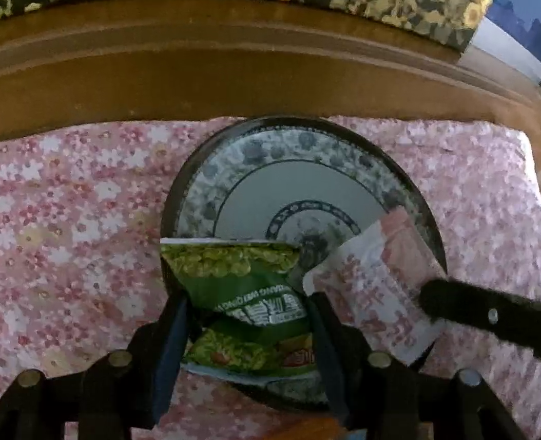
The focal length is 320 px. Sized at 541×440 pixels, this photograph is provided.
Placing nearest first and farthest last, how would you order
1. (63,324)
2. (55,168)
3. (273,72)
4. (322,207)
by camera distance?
(63,324) < (55,168) < (273,72) < (322,207)

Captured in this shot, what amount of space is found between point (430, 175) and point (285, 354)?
8.08 inches

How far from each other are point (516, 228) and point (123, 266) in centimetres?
35.6

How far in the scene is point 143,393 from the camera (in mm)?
64

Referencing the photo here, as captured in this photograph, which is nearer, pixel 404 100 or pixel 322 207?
pixel 322 207

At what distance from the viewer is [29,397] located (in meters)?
0.05

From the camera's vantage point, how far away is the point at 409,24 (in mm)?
206

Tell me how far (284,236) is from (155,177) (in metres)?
0.08

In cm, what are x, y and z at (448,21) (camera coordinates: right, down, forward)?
(16.6, -17.7, 20.9)

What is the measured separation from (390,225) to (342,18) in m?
0.15

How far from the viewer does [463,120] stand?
27.2cm

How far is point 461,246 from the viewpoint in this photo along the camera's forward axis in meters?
0.22

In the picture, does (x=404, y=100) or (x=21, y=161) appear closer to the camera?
(x=21, y=161)

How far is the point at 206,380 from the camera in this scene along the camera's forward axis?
5.08 inches

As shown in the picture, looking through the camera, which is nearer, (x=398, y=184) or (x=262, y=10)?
(x=262, y=10)

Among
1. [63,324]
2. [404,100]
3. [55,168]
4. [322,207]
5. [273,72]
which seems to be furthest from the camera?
[404,100]

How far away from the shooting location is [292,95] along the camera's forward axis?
187mm

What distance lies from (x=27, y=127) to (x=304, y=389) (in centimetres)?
20.0

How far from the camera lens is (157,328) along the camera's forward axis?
0.295ft

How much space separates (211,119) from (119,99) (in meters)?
0.06

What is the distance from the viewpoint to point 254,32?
14.8 centimetres

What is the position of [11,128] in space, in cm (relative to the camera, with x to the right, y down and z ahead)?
(-14.3, -5.1, 12.5)

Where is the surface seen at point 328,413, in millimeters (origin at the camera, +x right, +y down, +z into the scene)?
(29, 90, 125)
